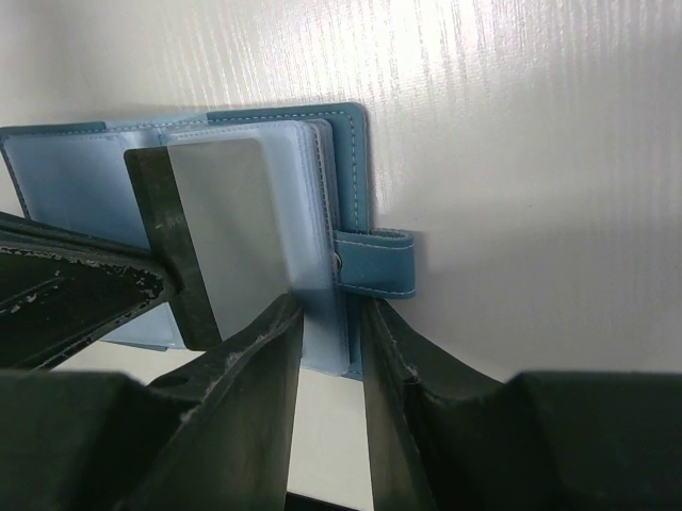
**camera to point (131, 230) distance pls
[a] 31.7 cm [b] 16.5 cm**
b

**Is point (369, 260) in excess of 8 cm from the lens?
[a] No [b] Yes**
b

**How far into the scene is point (281, 142), counting from the camera?
[a] 5.7 cm [b] 12.6 cm**
b

**Depth reading at point (539, 303)?
[a] 26.9 cm [b] 12.7 cm [c] 6.0 cm**
b

**how far away is point (281, 142) from point (539, 303)
[a] 9.3 cm [b] 4.3 cm [c] 2.0 cm [d] 20.1 cm**
a

**Does point (248, 110) sit beyond the 9.2 cm mark from the camera?
[a] Yes [b] No**
a

**How far back from the lens is point (304, 257)?
[a] 9.7 cm [b] 14.1 cm [c] 6.7 cm**
b

**How far apart, point to point, are point (303, 166) and point (131, 230)?
[a] 8.3 cm [b] 3.9 cm**
a

